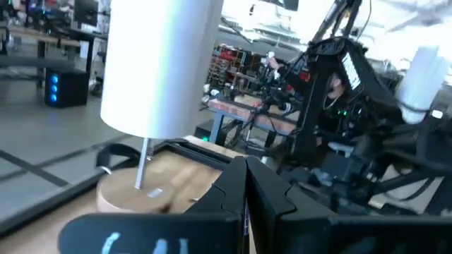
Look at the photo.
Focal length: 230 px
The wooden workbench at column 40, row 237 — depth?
331 millimetres

